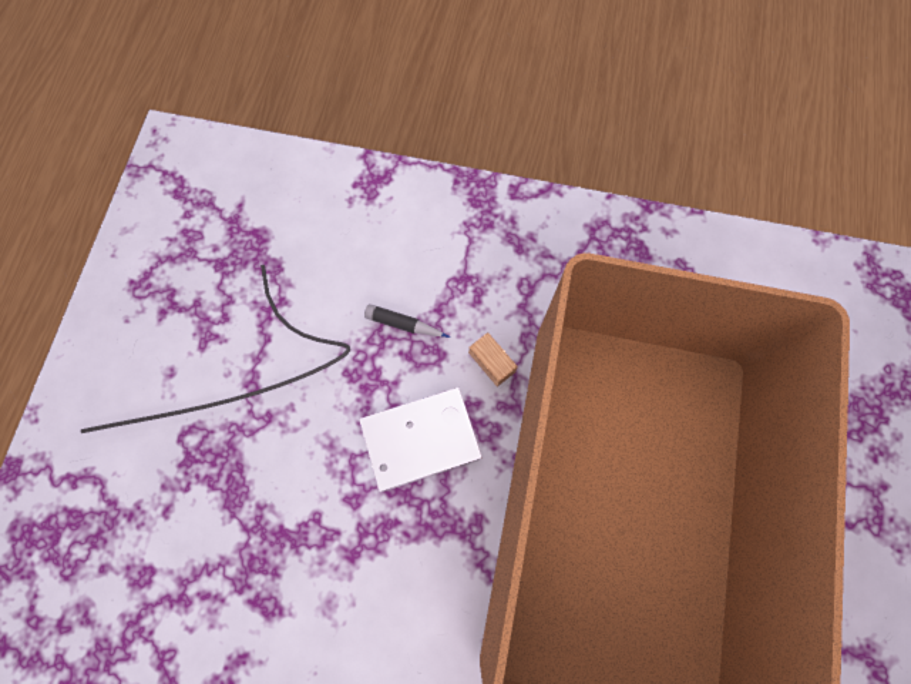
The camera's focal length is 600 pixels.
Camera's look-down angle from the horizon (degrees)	74
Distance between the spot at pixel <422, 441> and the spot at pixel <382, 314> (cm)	14
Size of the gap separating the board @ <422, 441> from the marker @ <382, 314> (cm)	5
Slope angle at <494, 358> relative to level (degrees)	0
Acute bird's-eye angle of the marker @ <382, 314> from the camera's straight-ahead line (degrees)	71
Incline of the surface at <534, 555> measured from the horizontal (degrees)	0
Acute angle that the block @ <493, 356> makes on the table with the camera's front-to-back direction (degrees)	38
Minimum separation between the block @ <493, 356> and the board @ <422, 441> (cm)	3
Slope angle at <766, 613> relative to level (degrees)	90
